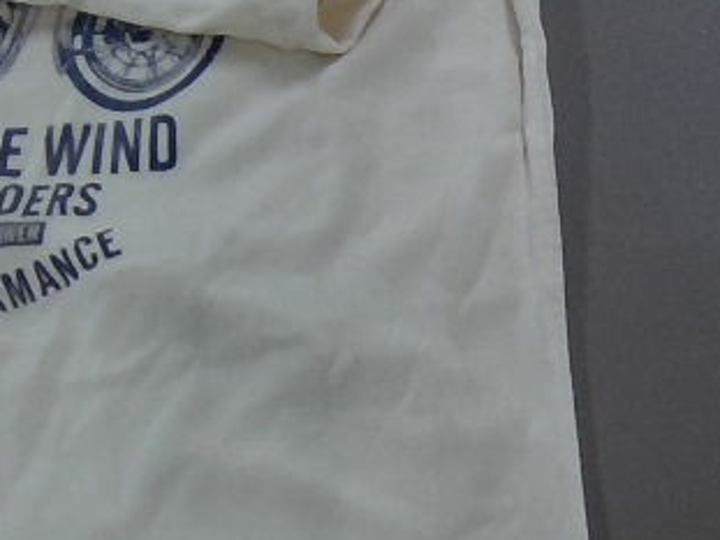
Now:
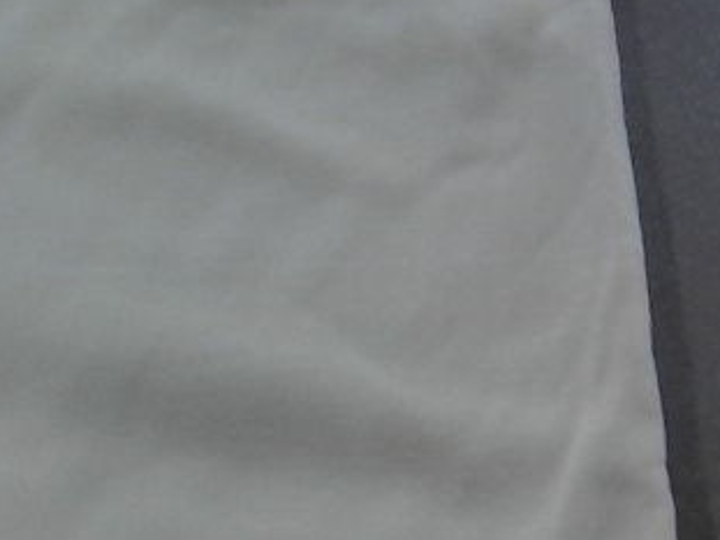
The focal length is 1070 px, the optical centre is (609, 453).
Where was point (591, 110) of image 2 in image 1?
[561, 490]
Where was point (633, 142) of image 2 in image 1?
[589, 514]
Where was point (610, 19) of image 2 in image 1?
[574, 421]
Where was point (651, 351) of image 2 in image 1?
out of view
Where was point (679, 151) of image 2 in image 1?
[619, 521]
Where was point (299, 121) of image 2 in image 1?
[367, 496]
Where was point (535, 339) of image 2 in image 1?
out of view
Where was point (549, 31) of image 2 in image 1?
[533, 430]
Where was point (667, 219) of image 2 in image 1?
out of view
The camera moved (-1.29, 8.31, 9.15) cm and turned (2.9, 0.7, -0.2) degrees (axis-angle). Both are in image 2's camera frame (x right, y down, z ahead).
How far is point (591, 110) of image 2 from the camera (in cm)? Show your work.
Same point in image 1: (561, 490)
Lens distortion: small
Corrected for the turn = (561, 490) rotated by (-2.9, -0.7, 0.2) degrees = (548, 544)
Parallax in y = 544 - 110 = 434 px
Pixels from centre = 544 - 453 = 91 px
Depth = (focal length × move down - pixels from centre × move ahead) / parallax = (1070 × 8.31 - 91 × 9.15) / 434 = (8891.7 - 832.65) / 434 = 8059.05 / 434 = 18.6 cm
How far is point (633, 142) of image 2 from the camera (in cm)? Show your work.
Same point in image 1: (589, 514)
Lens distortion: small
Corrected for the turn = (589, 514) rotated by (-2.9, -0.7, 0.2) degrees = (575, 568)
Parallax in y = 568 - 142 = 426 px
Pixels from centre = 568 - 453 = 115 px
Depth = (focal length × move down - pixels from centre × move ahead) / parallax = (1070 × 8.31 - 115 × 9.15) / 426 = (8891.7 - 1052.25) / 426 = 7839.45 / 426 = 18.4 cm
